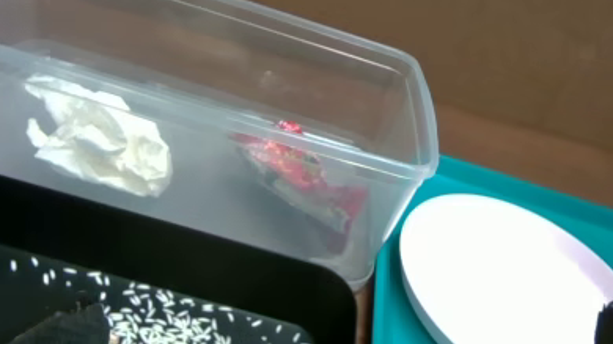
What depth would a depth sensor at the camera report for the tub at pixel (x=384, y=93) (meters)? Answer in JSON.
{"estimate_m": 0.427}
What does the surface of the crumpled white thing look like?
It is wrinkled and full of folds.
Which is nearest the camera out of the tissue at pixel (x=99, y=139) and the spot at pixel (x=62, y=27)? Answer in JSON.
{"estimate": "tissue at pixel (x=99, y=139)"}
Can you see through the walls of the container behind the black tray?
Yes, its walls are see-through.
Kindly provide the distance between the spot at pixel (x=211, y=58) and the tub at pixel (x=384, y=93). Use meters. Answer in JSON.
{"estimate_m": 0.148}
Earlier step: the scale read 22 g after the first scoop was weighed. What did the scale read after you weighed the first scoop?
The scale read 22 g.
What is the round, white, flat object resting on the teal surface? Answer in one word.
Plate
